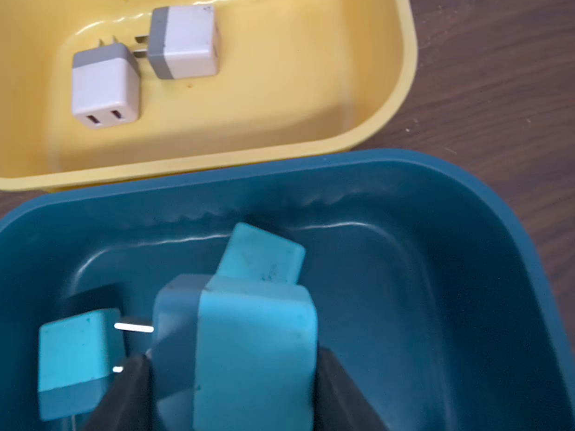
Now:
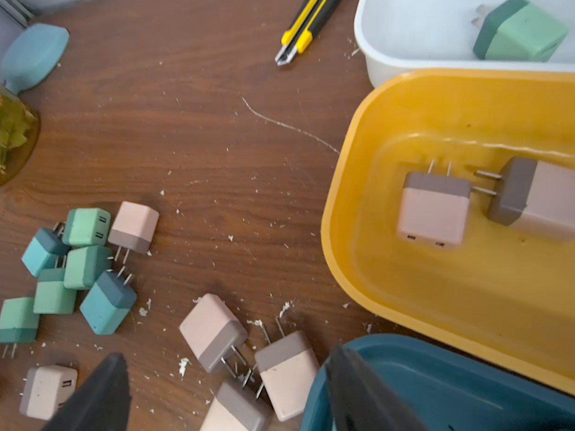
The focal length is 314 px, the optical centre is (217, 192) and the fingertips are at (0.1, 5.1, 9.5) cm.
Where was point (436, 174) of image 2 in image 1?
[96, 47]
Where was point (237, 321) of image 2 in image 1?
out of view
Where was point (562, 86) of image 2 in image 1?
out of view
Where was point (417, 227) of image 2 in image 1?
[88, 104]
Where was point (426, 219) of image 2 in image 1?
[94, 93]
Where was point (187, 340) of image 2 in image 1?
out of view
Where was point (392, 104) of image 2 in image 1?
out of view
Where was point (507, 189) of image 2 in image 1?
[152, 39]
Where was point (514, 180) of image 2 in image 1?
[154, 29]
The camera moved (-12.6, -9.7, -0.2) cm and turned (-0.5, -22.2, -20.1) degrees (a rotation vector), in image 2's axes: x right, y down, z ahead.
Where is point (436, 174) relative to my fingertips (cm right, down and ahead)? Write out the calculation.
In image 1: (96, 47)
Lens distortion: small
With the camera's turn undone = (96, 47) rotated by (0.5, 22.2, 20.1) degrees = (275, 38)
Disparity in x = 275 - 436 = -161 px
Pixels from centre = 275 - 217 = 58 px
Depth = (focal length × move right - pixels from centre × move ahead) / disparity = (314 × (-12.6) - 58 × (-0.2)) / (-161) = (-3956.4 - (-11.6)) / (-161) = -3944.8 / (-161) = 24.5 cm
Right of the camera = (x - centre x) × depth / focal length = (436 - 217) × 24.5 / 314 = 17.1 cm
Down from the camera = (y - centre y) × depth / focal length = (174 - 192) × 24.5 / 314 = -1.4 cm
Offset = (right, down, depth) - fingertips = (17.1, -1.4, 24.5) - (0.1, 5.1, 9.5) = (17.0, -6.5, 15.0) cm
Would the fingertips close on that exact spot? no
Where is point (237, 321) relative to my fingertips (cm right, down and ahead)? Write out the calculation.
In image 1: out of view, so can't triangulate
Depth ≈ 27.5 cm
Right of the camera ≈ 1.7 cm
Down from the camera ≈ 10.5 cm
Offset = (right, down, depth) - fingertips = (1.7, 10.5, 27.5) - (0.1, 5.1, 9.5) = (1.6, 5.4, 18.0) cm
Would the fingertips close on that exact spot? no
